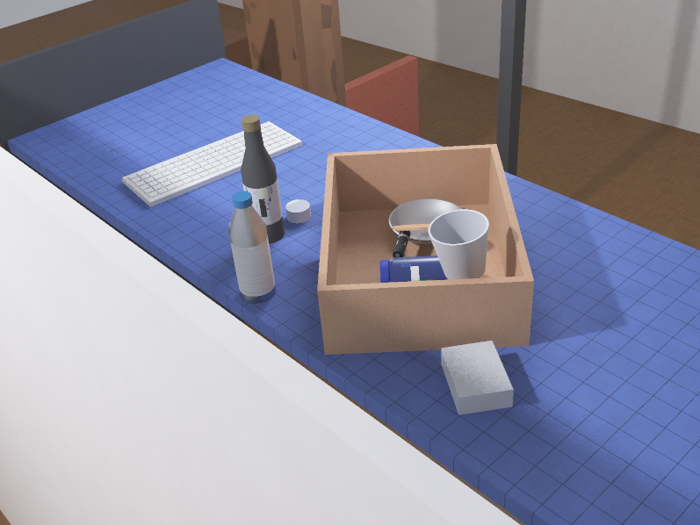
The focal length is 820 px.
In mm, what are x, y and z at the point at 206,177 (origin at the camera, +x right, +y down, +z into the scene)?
(-287, -170, 1646)

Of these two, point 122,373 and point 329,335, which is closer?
point 122,373

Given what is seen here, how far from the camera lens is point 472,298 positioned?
45.32 inches

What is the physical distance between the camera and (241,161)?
1.69m

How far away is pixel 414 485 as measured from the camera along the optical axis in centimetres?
37.2

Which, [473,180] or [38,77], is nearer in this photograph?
[473,180]

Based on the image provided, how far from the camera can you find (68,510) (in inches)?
47.21

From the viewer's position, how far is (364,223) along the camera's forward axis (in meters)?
1.49

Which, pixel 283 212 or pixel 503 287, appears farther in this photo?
pixel 283 212

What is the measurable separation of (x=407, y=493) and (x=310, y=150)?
141.2cm

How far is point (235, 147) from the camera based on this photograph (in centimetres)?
173.5

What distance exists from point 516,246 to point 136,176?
2.738ft

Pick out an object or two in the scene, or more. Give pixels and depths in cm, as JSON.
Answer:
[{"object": "bottle", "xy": [250, 251], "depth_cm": 126.8}, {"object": "keyboard", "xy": [203, 165], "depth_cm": 168.2}, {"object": "cup", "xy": [458, 232], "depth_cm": 124.5}]

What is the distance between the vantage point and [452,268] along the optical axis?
1.20m

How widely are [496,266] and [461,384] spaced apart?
0.32 meters

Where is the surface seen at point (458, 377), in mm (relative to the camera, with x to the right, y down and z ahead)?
(146, 156, 1111)

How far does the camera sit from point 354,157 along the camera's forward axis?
4.796 feet

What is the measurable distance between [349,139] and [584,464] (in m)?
0.95
